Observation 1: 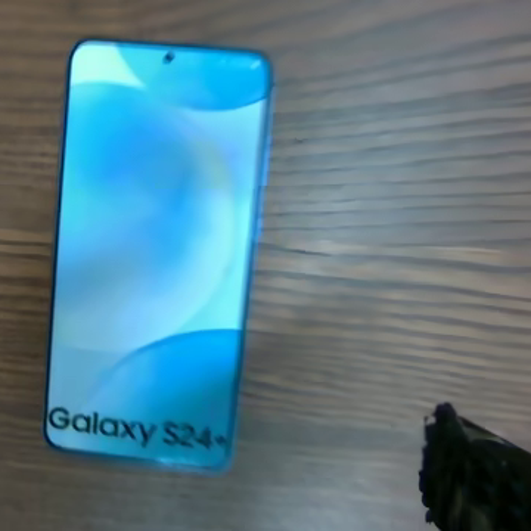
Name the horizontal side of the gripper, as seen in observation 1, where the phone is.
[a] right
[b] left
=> b
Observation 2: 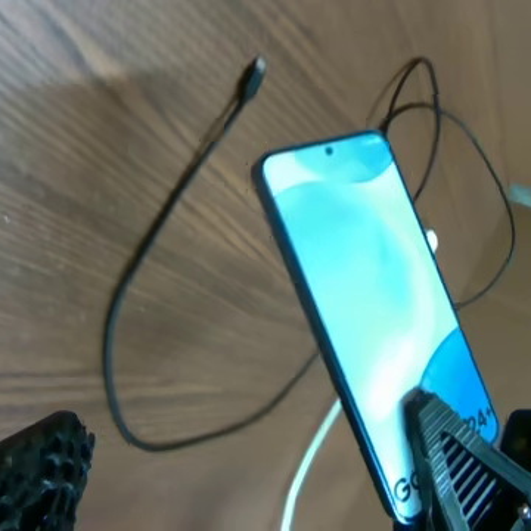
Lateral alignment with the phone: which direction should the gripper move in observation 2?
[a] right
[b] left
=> a
